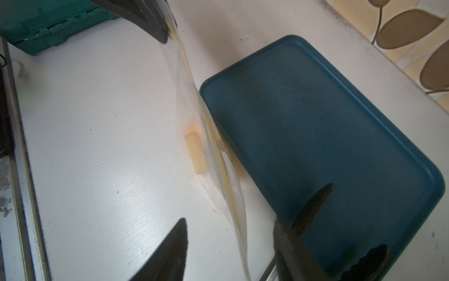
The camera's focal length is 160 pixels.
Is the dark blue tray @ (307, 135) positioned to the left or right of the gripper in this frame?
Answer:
right
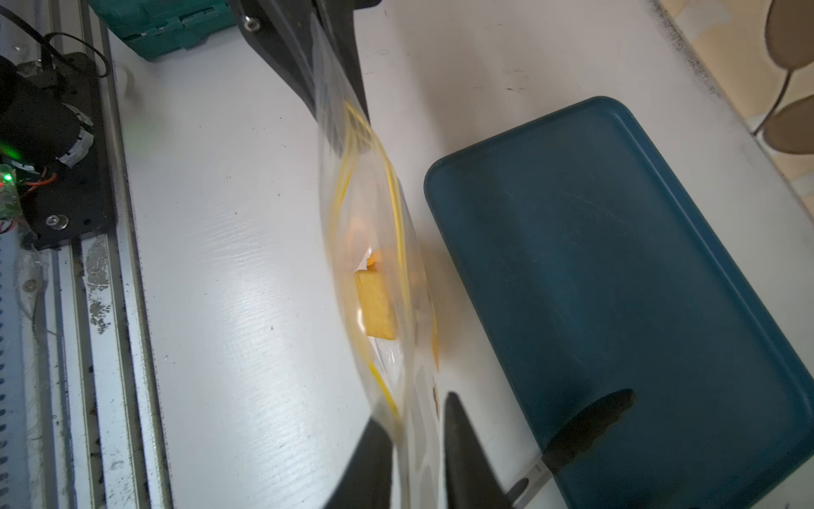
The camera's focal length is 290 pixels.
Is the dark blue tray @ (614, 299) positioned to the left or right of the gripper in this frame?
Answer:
right
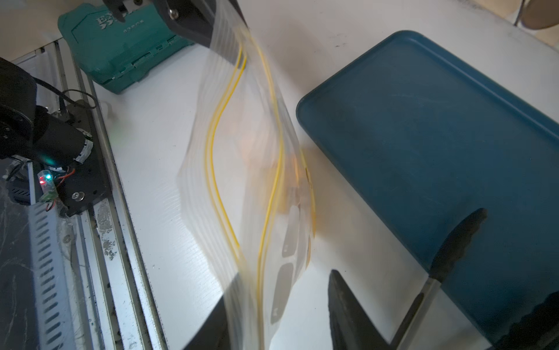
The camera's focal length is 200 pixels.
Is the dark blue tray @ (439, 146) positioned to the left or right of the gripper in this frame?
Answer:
right
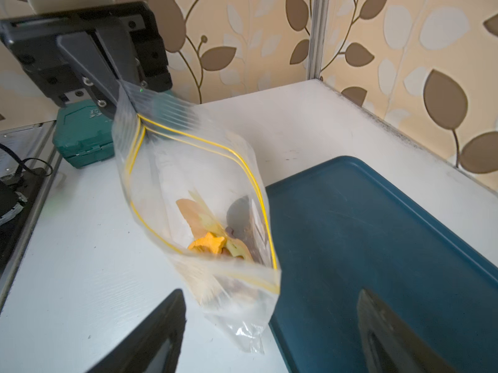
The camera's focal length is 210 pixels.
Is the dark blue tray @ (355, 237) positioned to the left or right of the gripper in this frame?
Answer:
right
